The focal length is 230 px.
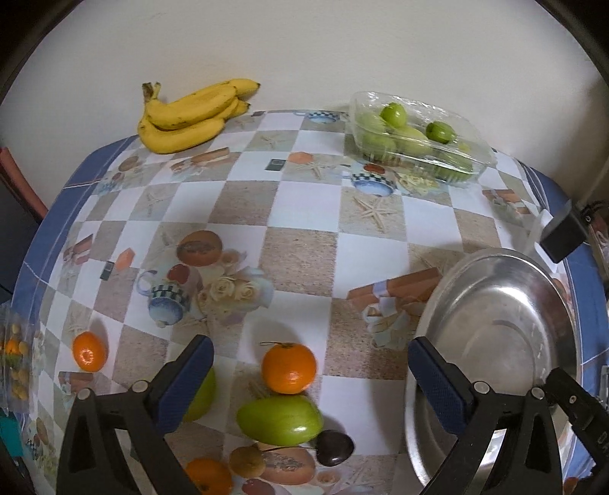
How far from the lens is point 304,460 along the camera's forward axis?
0.128 meters

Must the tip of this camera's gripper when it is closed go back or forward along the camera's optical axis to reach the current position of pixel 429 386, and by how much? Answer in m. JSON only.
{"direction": "back", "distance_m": 0.050}

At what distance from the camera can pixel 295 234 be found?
0.211 metres

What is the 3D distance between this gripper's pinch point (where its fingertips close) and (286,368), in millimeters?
29

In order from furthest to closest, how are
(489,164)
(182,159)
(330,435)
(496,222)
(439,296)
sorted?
(182,159)
(496,222)
(489,164)
(439,296)
(330,435)

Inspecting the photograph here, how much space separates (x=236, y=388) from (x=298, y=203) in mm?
177

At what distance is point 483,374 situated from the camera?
5.75 inches

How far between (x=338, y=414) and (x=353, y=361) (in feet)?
0.139

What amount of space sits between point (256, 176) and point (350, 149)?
125mm

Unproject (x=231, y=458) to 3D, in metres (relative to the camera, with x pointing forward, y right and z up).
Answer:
(0.115, -0.053, -0.130)

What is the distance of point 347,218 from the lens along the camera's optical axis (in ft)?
0.711

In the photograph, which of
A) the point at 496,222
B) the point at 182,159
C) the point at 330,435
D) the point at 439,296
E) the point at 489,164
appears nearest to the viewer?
the point at 330,435

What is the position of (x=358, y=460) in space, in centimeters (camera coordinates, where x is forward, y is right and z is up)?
(12.6, 3.6, -14.1)

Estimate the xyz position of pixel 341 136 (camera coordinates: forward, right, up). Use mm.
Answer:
(289, 46, 185)

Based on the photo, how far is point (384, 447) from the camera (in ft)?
0.423

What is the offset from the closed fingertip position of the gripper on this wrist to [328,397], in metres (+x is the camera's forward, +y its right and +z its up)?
(0.020, 0.014, -0.058)

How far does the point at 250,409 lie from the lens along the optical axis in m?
0.125

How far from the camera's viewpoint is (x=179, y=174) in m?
0.264

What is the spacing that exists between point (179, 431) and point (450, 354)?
0.231 metres

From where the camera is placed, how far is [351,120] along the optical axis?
24.0 cm

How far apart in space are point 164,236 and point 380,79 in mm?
375

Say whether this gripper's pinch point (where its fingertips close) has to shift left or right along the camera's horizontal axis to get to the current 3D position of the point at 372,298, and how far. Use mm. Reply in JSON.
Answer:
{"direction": "right", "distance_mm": 52}

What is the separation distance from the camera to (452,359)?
0.155m

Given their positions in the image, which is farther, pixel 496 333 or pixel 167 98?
pixel 167 98

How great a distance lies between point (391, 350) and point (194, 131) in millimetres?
373

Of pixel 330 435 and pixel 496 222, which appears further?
pixel 496 222

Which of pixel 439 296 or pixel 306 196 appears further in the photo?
pixel 306 196
